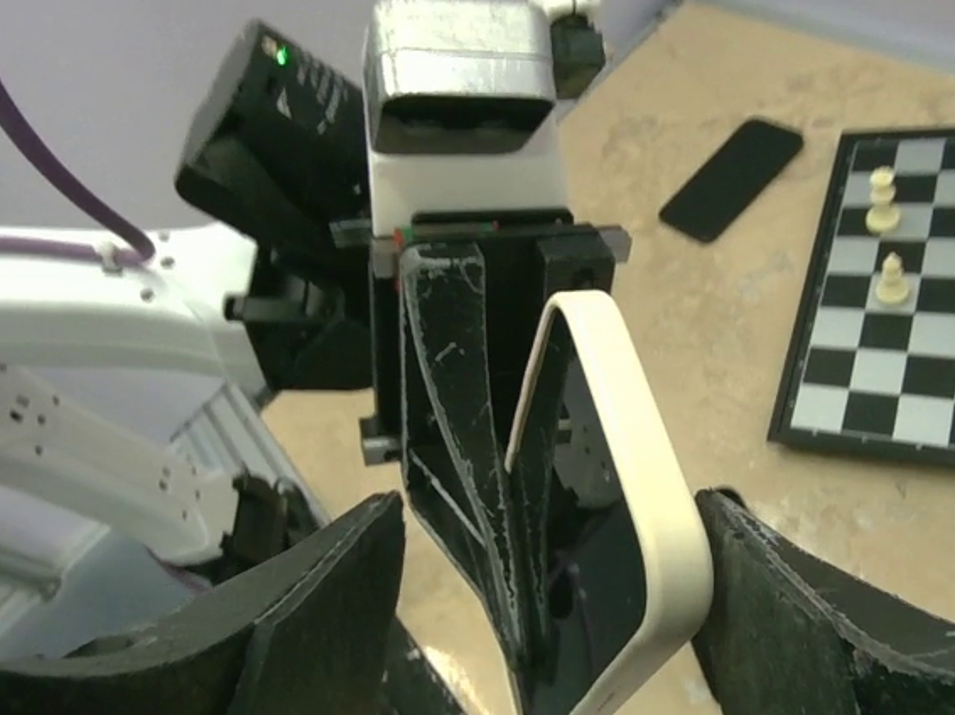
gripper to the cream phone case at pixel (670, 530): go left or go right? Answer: right
